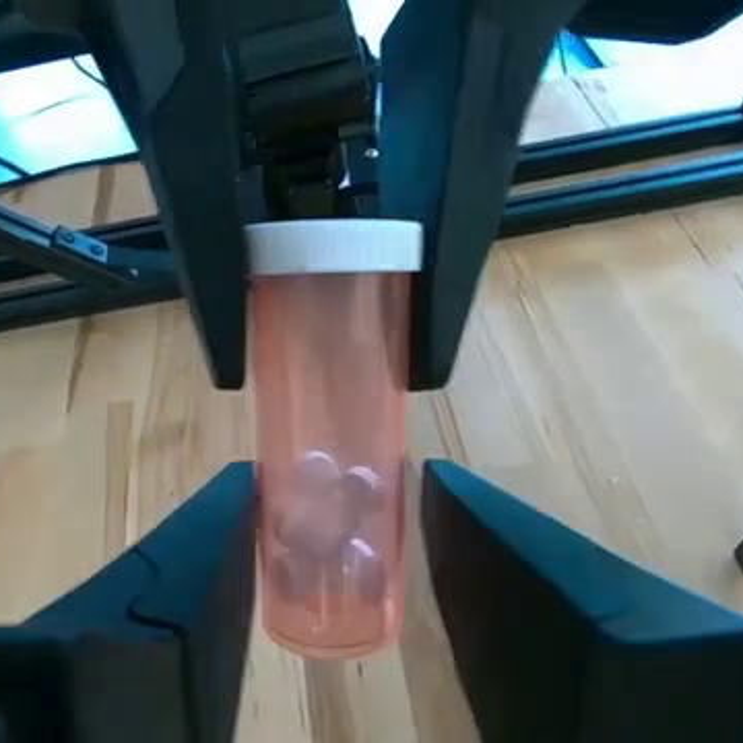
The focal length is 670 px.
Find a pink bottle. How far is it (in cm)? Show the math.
Position in the image: (335, 267)
Edge pixels: (334, 219), (349, 655)
Apparent size = √((349 - 334)² + (655 - 219)²) = 436 px
Actual size ≈ 6.5 cm
Distance = focal length × actual size / apparent size = 670 × 6.5 / 436 = 10.0 cm
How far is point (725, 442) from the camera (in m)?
0.338
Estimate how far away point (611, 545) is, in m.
0.314
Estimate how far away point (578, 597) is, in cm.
6.3
